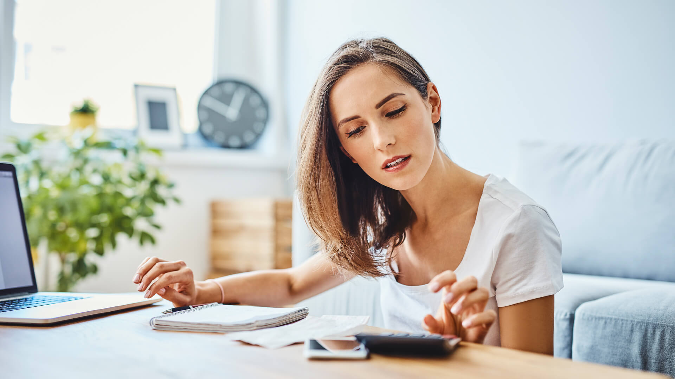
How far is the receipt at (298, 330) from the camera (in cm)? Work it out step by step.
Edges: (237, 340), (367, 315)
True size ≈ 16.6 cm
Size in pixels = √((367 − 237)² + (340 − 315)²) = 132 px
Focal length ≈ 530 px
Depth = focal length × true size / size in pixels = 530 × 16.6 / 132 = 66.7 cm
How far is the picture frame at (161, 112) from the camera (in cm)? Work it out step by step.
Edges: (159, 86), (159, 147)
True size ≈ 35.0 cm
Size in pixels = 147 − 86 = 61 px
Depth = focal length × true size / size in pixels = 530 × 35.0 / 61 = 304.1 cm
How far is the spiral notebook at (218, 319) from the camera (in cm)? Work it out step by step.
Edges: (152, 318), (305, 317)
True size ≈ 20.8 cm
Size in pixels = √((305 − 152)² + (318 − 317)²) = 153 px
Depth = focal length × true size / size in pixels = 530 × 20.8 / 153 = 72.1 cm
